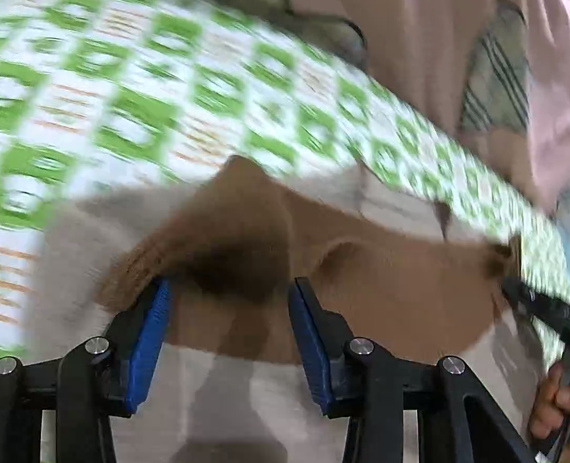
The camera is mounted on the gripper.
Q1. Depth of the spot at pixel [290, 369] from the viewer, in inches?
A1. 5.6in

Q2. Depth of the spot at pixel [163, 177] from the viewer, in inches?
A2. 6.3in

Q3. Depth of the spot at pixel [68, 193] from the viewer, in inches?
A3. 5.0in

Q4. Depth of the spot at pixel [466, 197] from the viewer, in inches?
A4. 14.6in

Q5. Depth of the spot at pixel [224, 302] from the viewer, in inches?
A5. 5.4in

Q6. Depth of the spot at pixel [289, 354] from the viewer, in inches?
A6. 5.7in

